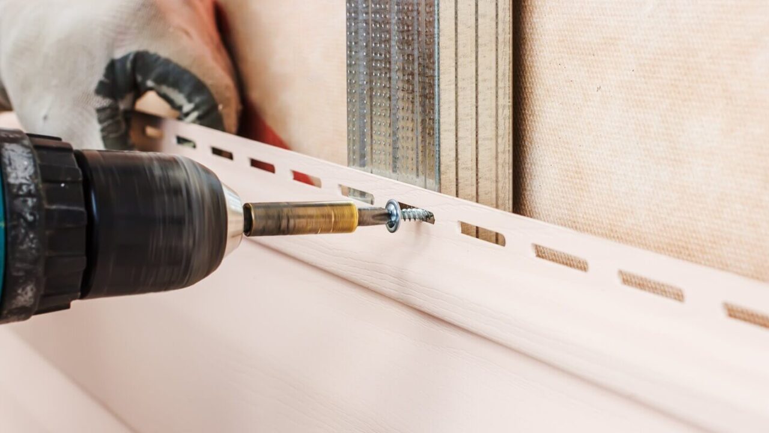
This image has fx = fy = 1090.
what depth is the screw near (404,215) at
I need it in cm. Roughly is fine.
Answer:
The depth is 33 cm.
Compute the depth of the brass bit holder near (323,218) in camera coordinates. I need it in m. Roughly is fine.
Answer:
Roughly 0.29 m.
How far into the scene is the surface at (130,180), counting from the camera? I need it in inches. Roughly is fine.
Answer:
That's 10 in.
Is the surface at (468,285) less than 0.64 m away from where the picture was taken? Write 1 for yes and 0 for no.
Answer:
1
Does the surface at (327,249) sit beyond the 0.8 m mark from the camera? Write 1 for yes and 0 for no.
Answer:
0
